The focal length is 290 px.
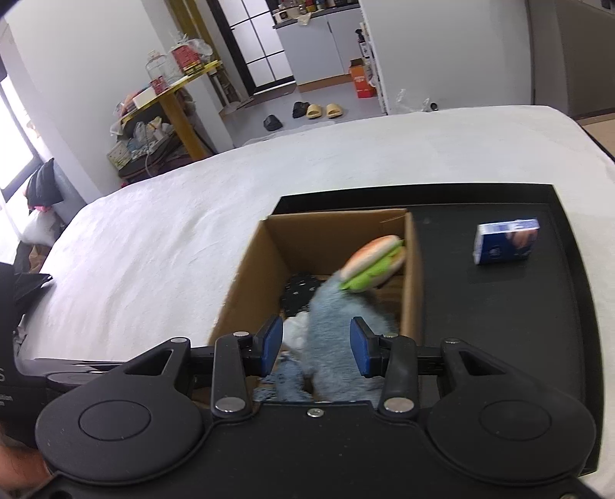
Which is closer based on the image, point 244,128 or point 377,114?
point 377,114

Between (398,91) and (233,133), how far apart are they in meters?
1.34

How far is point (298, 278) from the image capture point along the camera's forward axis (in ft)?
0.98

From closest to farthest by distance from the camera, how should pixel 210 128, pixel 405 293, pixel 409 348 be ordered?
pixel 409 348 < pixel 405 293 < pixel 210 128

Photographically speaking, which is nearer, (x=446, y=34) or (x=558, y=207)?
(x=558, y=207)

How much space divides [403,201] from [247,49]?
2885mm

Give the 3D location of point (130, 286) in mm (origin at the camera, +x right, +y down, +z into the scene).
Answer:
(-337, 61, 443)

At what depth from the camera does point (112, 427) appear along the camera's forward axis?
0.129ft

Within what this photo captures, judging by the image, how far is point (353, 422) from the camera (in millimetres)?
52

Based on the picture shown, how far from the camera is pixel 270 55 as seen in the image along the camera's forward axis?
2334 millimetres

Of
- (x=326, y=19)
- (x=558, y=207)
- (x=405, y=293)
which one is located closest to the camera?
(x=405, y=293)

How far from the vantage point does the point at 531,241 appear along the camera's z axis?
0.23 meters

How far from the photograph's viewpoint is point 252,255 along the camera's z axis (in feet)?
0.82

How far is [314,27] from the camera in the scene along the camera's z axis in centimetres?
176.3

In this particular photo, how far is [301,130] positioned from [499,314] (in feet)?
5.33

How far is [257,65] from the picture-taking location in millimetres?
2423

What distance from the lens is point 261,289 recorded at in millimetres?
262

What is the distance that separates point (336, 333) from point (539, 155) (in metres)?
0.44

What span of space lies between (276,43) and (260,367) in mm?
3005

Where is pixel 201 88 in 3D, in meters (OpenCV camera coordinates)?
(-0.671, -0.970, 1.395)

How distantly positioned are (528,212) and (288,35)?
7.829 feet

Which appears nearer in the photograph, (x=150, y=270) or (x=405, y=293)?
(x=405, y=293)

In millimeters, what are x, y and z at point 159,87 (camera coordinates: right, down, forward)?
(-524, -556, 740)
